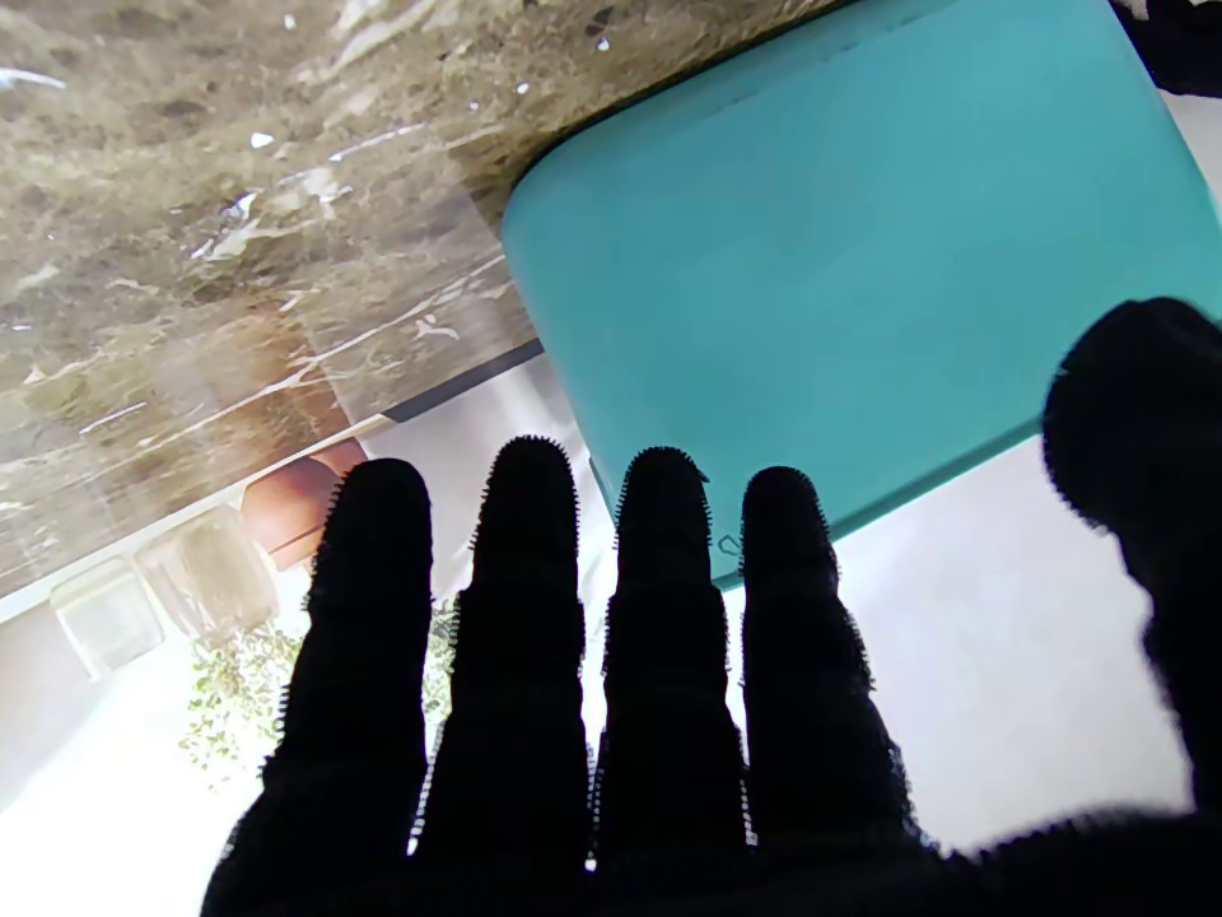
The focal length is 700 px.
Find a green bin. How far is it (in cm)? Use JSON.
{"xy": [847, 268], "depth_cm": 21.5}
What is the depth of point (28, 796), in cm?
53.8
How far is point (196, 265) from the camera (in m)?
0.186
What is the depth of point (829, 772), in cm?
8.7
